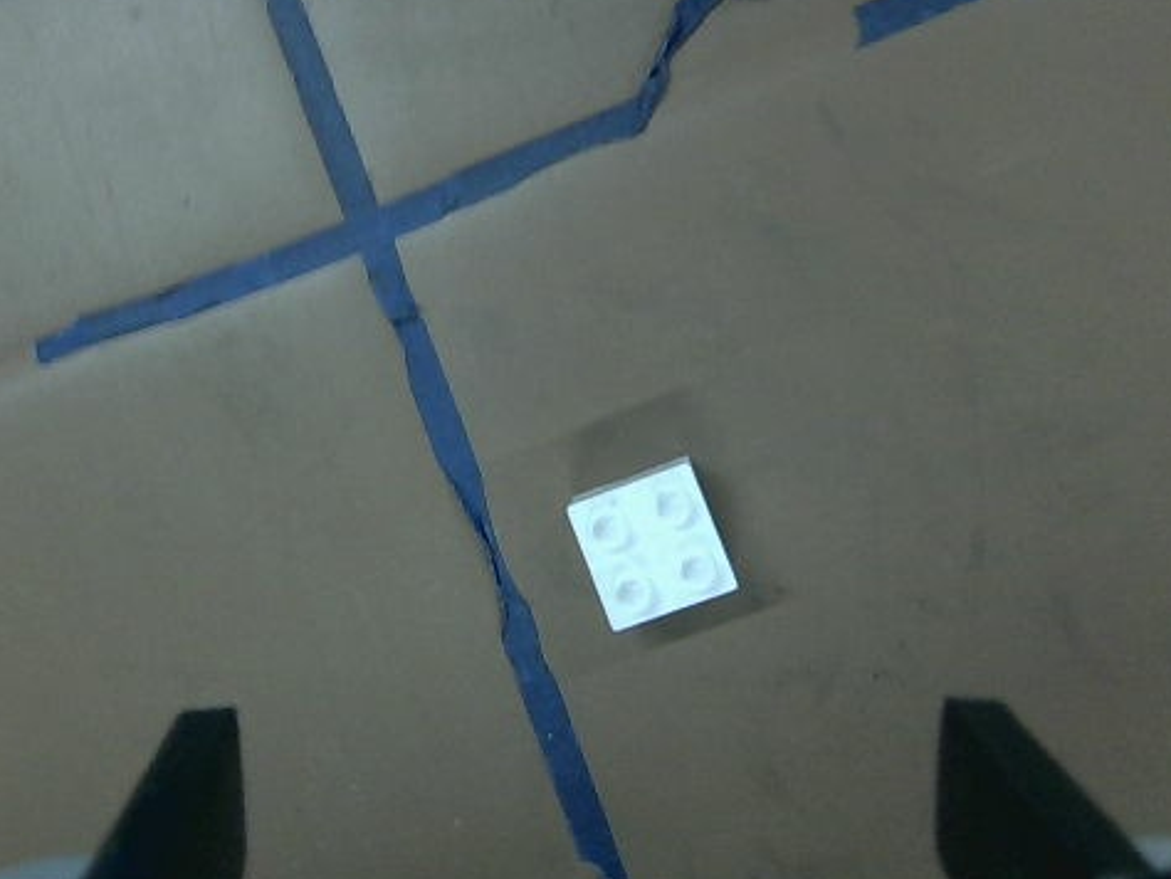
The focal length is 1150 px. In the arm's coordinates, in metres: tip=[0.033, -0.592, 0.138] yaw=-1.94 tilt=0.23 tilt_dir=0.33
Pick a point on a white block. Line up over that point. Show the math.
White block: pixel (646, 529)
Spot straight below the gripper: (625, 592)
Gap right in the picture: about 0.005 m
Gap up in the picture: about 0.015 m
Picture right, in the arm's axes = (cos(yaw), sin(yaw)) = (cos(-1.94), sin(-1.94)) = (-0.361, -0.933)
Picture up, in the arm's axes = (-sin(yaw), cos(yaw)) = (0.933, -0.361)
Move = gap right * picture right + gap up * picture up = 0.005 * (-0.361, -0.933) + 0.015 * (0.933, -0.361) = (0.012, -0.010) m
New position = tip + move = (0.033, -0.592) + (0.012, -0.010) = (0.045, -0.602) m
Distance to move = sqrt(0.012^2 + (-0.010)^2) = 0.016 m
Lined up before the move (within 0.02 m)? 0.016 < 0.02, so yes
